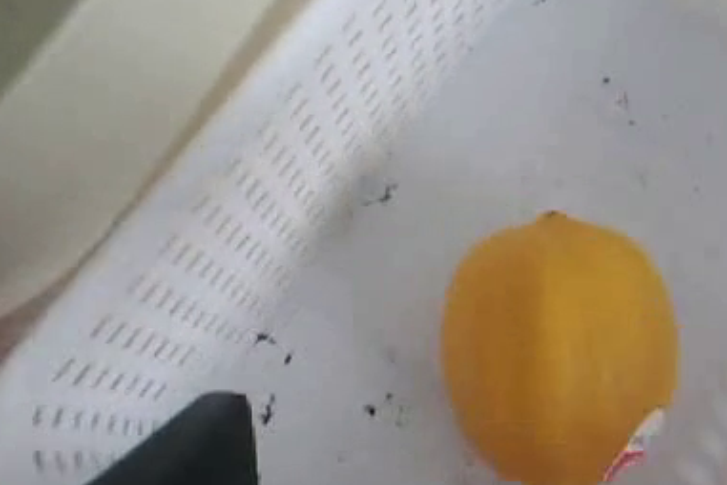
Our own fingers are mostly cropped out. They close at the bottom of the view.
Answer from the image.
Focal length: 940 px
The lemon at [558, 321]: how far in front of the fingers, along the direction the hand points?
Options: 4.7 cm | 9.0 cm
9.0 cm

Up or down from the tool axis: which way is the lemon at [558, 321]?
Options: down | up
down

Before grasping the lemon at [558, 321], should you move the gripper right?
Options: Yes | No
Yes

